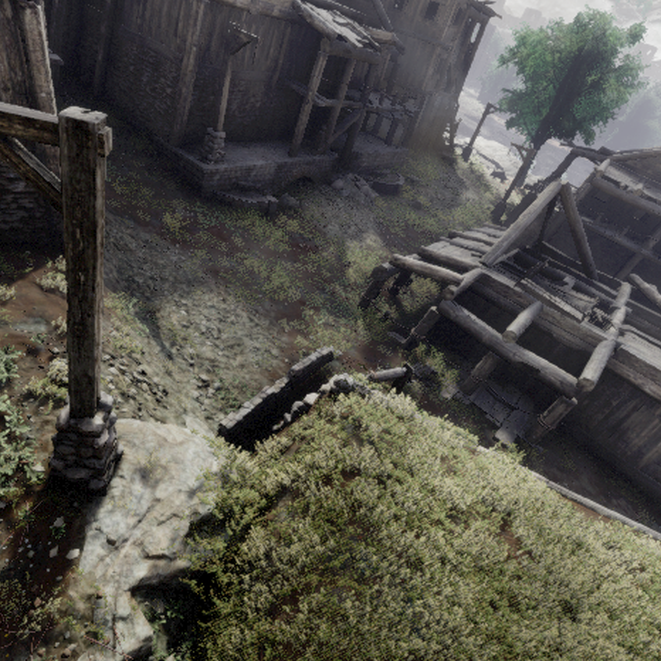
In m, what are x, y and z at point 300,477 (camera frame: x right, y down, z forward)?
(-0.51, 2.27, 7.19)

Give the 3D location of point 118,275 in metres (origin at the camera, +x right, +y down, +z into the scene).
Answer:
(-5.92, -1.53, 12.05)

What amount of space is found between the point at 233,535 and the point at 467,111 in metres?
80.7

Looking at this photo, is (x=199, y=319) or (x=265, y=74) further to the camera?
(x=265, y=74)

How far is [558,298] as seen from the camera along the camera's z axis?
1602cm

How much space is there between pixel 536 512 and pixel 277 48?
19750mm

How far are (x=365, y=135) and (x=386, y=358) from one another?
1871cm

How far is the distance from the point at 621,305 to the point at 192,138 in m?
18.3

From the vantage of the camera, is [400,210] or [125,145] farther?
[400,210]

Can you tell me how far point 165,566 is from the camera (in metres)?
5.76

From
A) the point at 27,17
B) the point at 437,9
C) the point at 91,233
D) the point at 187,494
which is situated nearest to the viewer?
the point at 91,233

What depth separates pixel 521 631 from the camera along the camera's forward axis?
19.8 feet

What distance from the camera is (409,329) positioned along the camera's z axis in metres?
16.1

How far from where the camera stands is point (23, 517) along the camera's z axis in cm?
524

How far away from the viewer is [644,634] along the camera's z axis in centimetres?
658

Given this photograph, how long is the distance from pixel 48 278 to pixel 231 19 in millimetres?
13114

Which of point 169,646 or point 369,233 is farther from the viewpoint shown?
point 369,233

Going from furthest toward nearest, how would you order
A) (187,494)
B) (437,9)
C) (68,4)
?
(437,9) → (68,4) → (187,494)

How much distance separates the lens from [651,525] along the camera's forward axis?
1406 centimetres

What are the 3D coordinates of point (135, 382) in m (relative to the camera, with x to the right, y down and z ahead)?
(-3.77, 0.98, 8.47)

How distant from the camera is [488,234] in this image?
22375 millimetres

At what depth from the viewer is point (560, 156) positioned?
71.1 meters

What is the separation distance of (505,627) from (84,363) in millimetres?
5909
